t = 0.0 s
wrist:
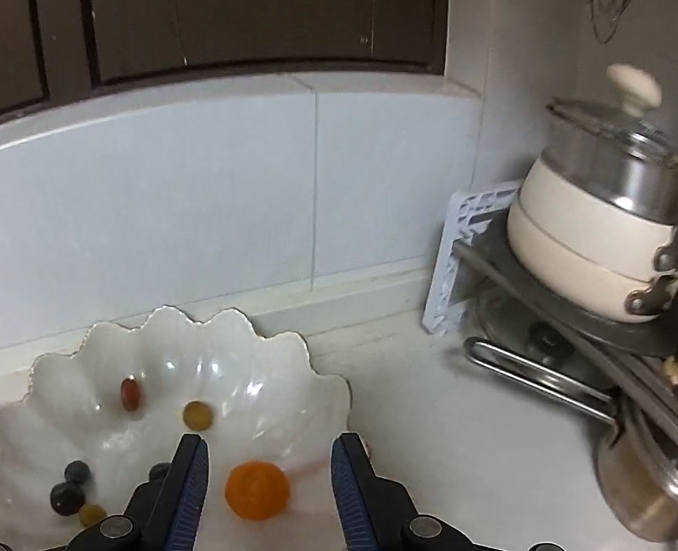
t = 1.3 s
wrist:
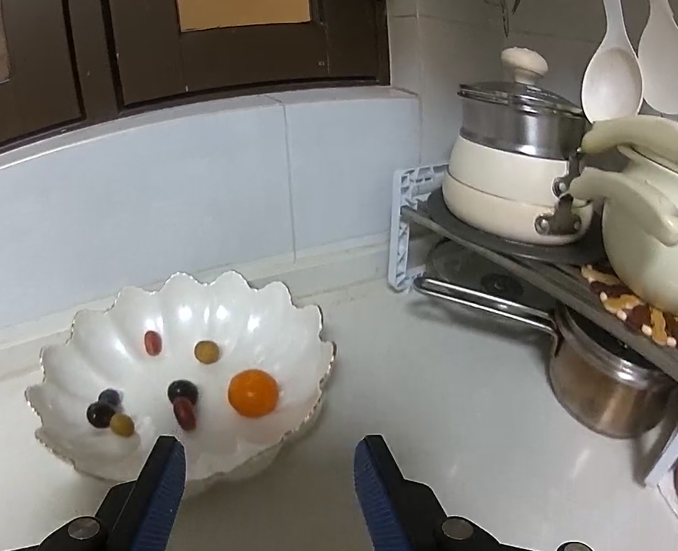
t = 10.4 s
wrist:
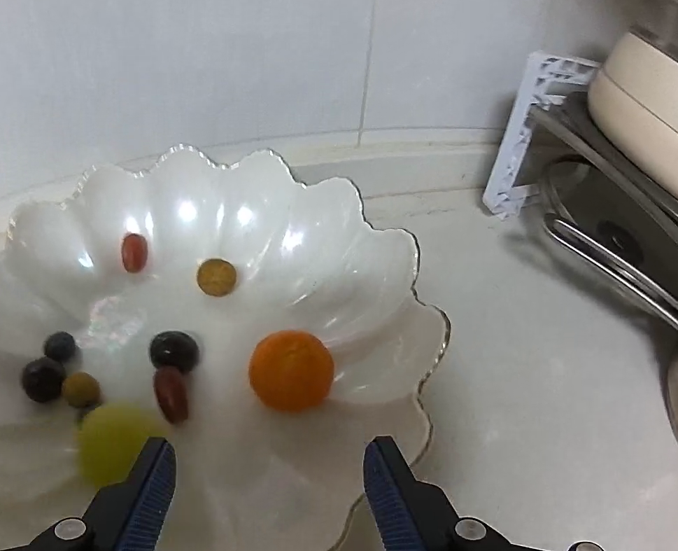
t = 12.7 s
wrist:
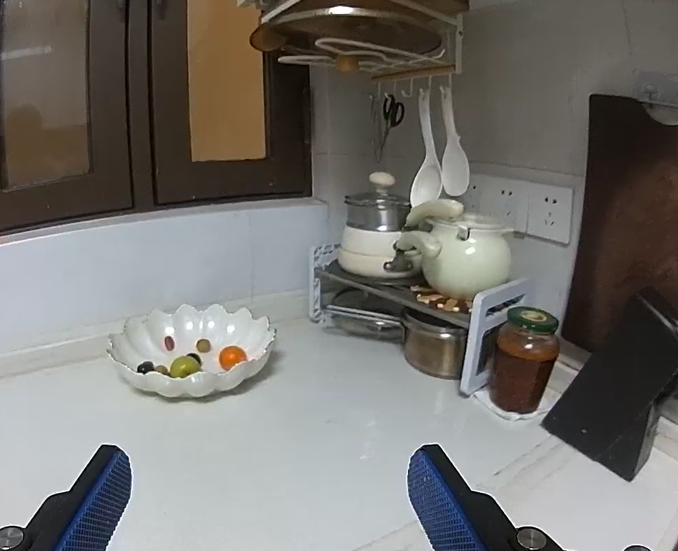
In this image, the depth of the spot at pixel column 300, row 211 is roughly 0.912 m.
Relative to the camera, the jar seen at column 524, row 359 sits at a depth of 0.576 m.
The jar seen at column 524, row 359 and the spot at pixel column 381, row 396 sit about 0.227 m from each other.
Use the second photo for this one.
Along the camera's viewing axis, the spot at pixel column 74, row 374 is 0.367 m out.
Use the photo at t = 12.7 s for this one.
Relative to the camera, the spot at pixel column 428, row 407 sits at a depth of 0.625 m.
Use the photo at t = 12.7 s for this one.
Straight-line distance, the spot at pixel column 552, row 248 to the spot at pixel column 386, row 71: 0.458 m.
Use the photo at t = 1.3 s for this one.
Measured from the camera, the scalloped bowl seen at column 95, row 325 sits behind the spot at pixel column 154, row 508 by 0.336 m.
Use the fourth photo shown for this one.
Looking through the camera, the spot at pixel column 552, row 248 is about 0.677 m away.
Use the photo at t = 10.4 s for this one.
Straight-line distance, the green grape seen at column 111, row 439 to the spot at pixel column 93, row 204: 0.182 m.
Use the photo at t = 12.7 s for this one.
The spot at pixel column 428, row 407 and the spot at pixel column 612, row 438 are 0.286 m apart.
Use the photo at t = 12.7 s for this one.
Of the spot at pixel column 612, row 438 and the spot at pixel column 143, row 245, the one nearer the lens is the spot at pixel column 612, row 438.
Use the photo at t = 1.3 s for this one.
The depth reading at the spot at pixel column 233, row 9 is 0.449 m.
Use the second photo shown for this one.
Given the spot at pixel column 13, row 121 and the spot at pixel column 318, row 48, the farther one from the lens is the spot at pixel column 318, row 48.
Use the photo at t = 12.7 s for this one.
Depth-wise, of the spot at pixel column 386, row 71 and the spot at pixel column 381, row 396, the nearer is the spot at pixel column 381, row 396.
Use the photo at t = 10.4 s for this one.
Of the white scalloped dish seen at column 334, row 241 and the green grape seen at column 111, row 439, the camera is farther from the white scalloped dish.
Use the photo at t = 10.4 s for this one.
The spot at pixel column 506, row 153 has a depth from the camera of 0.339 m.
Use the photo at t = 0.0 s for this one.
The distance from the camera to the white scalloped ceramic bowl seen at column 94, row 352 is 0.329 m.
